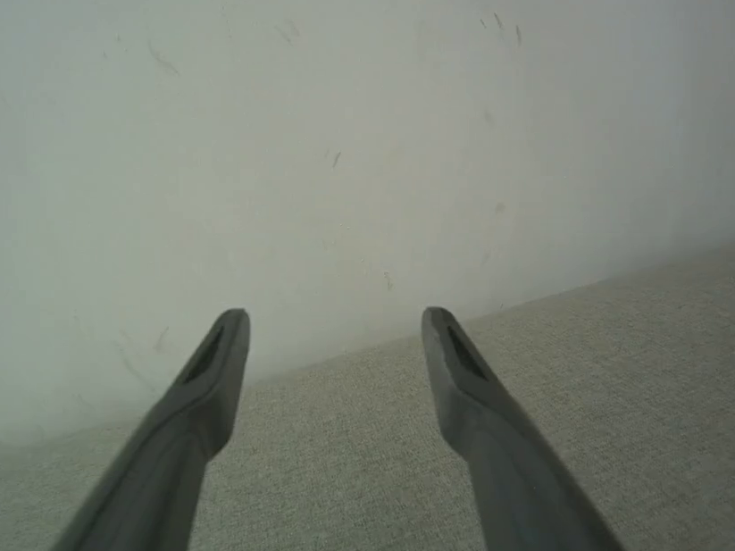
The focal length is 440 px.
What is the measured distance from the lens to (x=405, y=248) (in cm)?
43.7

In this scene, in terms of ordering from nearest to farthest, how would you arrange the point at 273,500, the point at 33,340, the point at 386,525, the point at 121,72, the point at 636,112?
the point at 386,525 < the point at 273,500 < the point at 121,72 < the point at 33,340 < the point at 636,112

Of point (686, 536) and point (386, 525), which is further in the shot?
point (386, 525)

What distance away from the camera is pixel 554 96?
413 millimetres

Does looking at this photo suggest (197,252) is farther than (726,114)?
No

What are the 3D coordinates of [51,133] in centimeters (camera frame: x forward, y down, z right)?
(31.8, -10.9, -24.2)

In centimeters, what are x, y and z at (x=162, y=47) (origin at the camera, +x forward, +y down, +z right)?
(31.5, -17.2, -15.4)

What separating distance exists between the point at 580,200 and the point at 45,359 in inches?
21.58

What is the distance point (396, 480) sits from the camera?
8.24 inches

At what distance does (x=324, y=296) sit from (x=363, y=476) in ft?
0.769

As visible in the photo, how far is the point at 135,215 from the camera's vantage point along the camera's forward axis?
0.358 m

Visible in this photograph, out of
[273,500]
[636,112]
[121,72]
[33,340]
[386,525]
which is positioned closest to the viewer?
[386,525]

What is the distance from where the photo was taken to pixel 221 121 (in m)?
0.346

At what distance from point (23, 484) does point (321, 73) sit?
376 millimetres

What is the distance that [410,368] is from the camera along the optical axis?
1.025 feet

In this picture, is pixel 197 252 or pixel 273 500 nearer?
pixel 273 500

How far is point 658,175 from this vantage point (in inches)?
19.01

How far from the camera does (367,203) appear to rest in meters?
0.407

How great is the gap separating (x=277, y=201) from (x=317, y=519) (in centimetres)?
26.2

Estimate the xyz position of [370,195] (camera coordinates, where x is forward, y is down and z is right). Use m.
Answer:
(0.404, -0.074, 0.002)

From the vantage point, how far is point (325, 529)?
192 millimetres

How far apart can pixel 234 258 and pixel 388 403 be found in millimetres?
204

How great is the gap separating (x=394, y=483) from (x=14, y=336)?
0.366 metres
